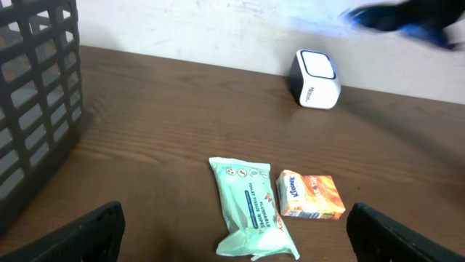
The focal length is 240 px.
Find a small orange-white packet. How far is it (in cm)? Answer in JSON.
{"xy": [310, 200], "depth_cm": 27.6}
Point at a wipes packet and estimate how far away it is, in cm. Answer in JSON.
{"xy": [259, 237], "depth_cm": 23.0}
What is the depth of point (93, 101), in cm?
38.9
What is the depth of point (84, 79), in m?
0.434
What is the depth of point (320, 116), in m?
0.491
